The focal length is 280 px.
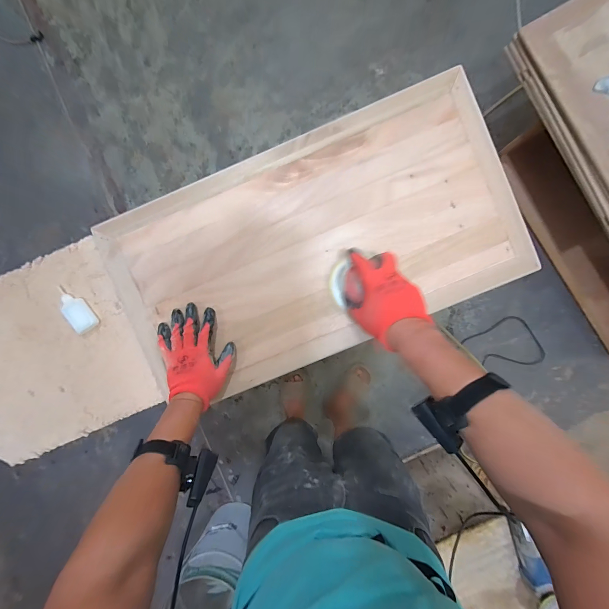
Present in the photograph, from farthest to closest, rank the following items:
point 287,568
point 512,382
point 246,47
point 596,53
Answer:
point 246,47, point 512,382, point 596,53, point 287,568

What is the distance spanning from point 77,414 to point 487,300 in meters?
1.43

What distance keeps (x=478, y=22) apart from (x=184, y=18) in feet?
4.28

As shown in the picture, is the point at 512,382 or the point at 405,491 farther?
the point at 512,382

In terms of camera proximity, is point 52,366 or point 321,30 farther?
point 321,30

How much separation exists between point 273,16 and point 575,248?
1.67 m

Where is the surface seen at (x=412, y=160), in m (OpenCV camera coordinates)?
(0.197, -0.262, 0.502)

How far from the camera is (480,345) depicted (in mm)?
1229

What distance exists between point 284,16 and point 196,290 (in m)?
1.48

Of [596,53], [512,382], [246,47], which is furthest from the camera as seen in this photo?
[246,47]

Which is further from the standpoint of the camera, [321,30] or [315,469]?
[321,30]

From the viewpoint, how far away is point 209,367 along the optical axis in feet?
1.62

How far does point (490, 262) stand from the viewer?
505 millimetres

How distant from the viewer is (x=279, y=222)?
1.680 feet

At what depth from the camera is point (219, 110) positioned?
1.29 meters

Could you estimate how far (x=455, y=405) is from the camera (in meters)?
0.32

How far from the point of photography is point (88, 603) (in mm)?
227

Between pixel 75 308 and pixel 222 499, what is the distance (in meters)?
1.17

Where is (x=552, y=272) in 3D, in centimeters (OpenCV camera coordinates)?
(107.8, -13.8, 119.8)

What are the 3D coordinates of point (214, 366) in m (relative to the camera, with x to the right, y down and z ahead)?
(-0.163, 0.112, 0.498)

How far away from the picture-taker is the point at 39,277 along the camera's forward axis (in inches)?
21.68

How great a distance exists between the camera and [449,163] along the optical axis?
0.50 m

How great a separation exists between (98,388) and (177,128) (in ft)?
4.14
